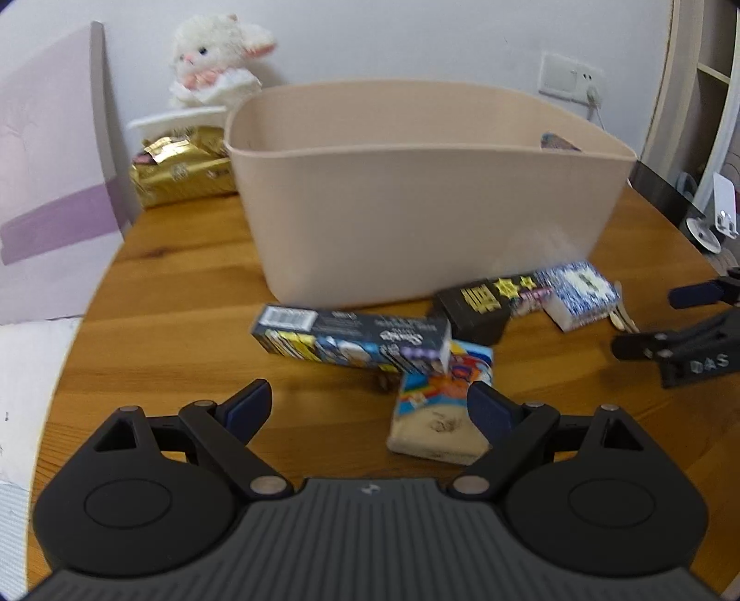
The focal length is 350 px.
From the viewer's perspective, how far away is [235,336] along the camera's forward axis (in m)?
0.221

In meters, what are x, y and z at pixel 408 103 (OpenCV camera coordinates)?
(0.039, -0.202, 0.312)

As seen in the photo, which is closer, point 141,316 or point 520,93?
point 141,316

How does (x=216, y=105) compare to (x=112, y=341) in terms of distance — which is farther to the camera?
(x=216, y=105)

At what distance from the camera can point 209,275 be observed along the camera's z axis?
266 mm

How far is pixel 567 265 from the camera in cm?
24.7

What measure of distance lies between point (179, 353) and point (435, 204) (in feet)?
0.618

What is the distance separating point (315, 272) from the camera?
197 mm

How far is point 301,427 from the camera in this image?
178 millimetres

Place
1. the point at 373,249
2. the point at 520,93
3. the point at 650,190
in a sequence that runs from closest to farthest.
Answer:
the point at 373,249, the point at 520,93, the point at 650,190

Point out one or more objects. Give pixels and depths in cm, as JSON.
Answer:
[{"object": "cartoon-printed box", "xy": [443, 407], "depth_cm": 16.2}]

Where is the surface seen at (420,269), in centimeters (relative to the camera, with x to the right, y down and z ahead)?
(3.1, -1.9, 21.0)

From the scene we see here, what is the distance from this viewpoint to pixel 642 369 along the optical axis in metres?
0.197

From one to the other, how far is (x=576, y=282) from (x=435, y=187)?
0.481ft

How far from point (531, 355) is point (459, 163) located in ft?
0.440

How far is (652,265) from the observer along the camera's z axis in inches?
11.36

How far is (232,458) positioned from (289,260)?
5.32 inches

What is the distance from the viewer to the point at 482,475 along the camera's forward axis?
2.48 inches
